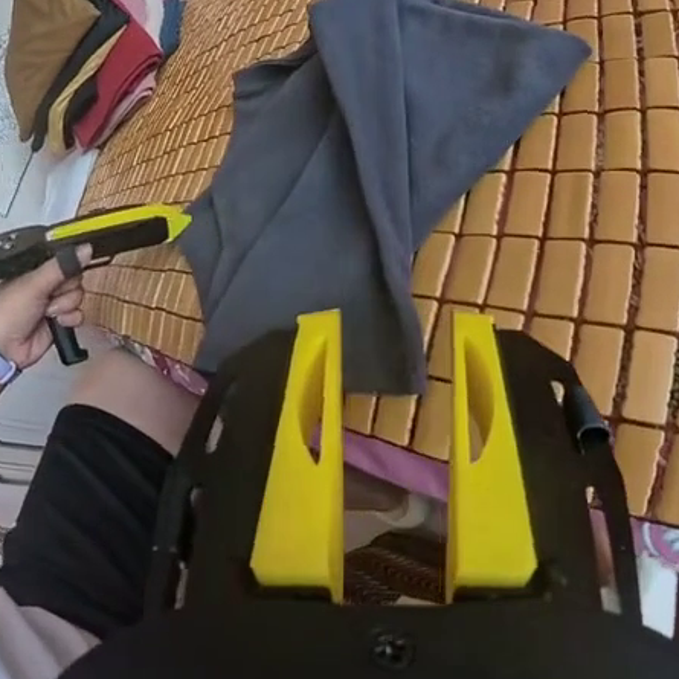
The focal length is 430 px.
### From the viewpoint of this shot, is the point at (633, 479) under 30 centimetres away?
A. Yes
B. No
A

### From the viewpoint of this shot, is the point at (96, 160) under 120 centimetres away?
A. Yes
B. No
A

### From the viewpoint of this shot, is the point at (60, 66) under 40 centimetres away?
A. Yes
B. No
B

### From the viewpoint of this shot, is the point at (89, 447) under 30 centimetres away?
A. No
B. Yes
A

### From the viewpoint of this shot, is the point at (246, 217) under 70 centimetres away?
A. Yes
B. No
A

